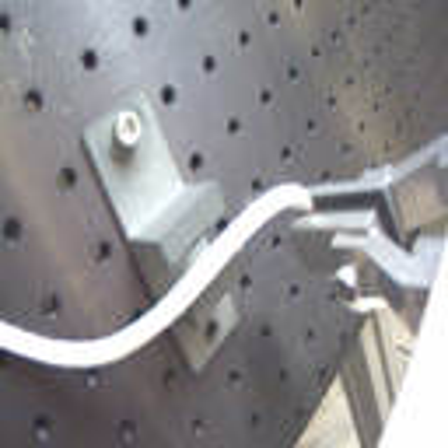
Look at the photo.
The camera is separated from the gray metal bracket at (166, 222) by 12.6 centimetres.
